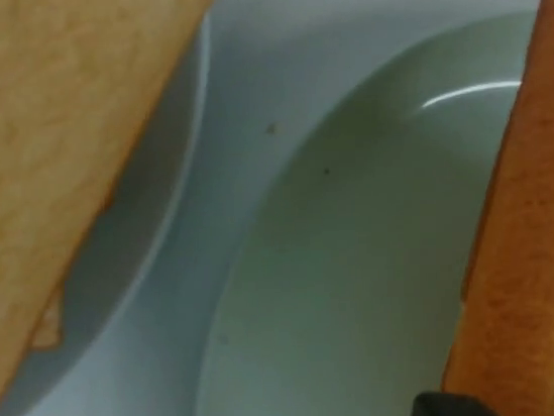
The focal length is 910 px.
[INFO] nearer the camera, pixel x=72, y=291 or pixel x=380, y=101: Pixel x=72, y=291
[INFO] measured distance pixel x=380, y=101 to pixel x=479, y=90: 3 cm
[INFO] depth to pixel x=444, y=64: 21 cm
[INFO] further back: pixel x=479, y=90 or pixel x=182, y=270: Pixel x=479, y=90
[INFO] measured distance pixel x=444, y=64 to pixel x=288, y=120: 4 cm
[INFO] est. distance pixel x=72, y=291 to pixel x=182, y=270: 3 cm
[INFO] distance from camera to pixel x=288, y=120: 20 cm
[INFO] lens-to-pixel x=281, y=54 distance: 20 cm
